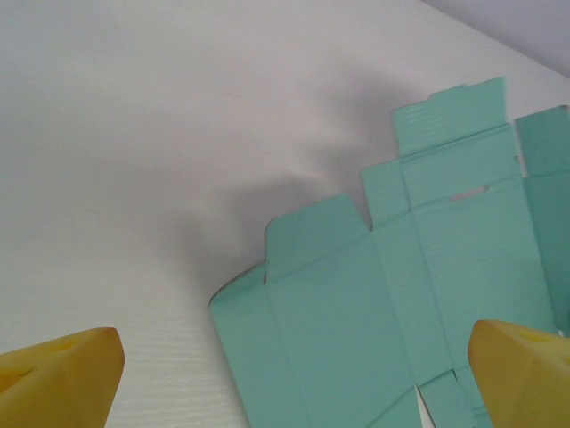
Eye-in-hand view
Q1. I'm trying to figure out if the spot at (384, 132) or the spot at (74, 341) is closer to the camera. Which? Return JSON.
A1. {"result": "spot at (74, 341)"}

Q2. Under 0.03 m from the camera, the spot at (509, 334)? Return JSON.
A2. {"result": false}

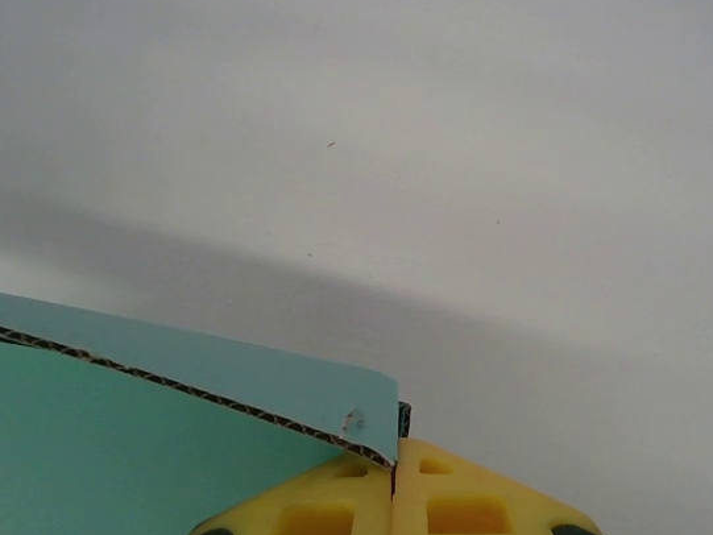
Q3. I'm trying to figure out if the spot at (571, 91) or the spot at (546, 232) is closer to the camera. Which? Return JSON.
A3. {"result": "spot at (546, 232)"}

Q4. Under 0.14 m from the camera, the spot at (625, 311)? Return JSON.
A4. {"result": false}

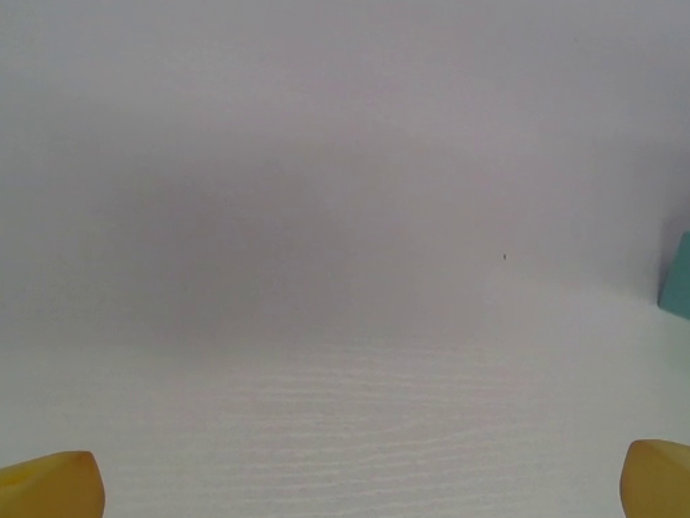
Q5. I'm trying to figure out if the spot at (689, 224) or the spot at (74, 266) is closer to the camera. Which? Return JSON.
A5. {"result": "spot at (74, 266)"}

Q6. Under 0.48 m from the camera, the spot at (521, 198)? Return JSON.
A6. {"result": true}

